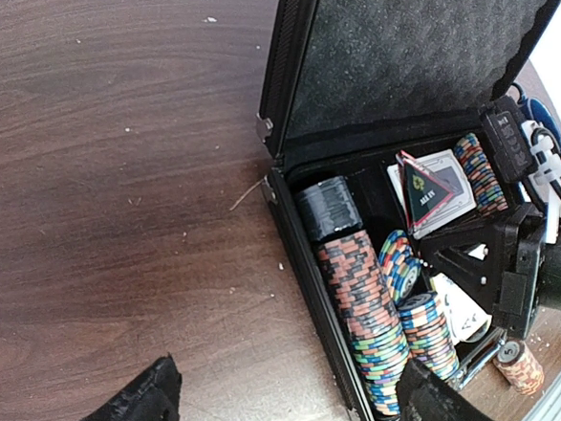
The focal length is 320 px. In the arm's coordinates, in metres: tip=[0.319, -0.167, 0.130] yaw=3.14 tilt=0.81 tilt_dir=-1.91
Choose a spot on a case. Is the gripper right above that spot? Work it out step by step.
Case: pixel (388, 62)
Going straight down, the gripper lands at: (229, 344)
Gap right in the image ≈ 0.081 m
Gap up in the image ≈ 0.181 m
Image right, in the arm's axes = (cos(yaw), sin(yaw)) = (cos(3.14), sin(3.14)) = (-1.000, 0.002)
Image up, in the arm's axes = (-sin(yaw), cos(yaw)) = (-0.002, -1.000)
Move = gap right × image right + gap up × image up = 0.081 × (-1.000, 0.002) + 0.181 × (-0.002, -1.000) = (-0.081, -0.181) m
New position = tip + move = (0.319, -0.167) + (-0.081, -0.181) = (0.238, -0.348) m
Distance to move = √((-0.081)² + (-0.181)²) = 0.198 m
Lined up (within 0.02 m)? 0.198 ≥ 0.02, so no
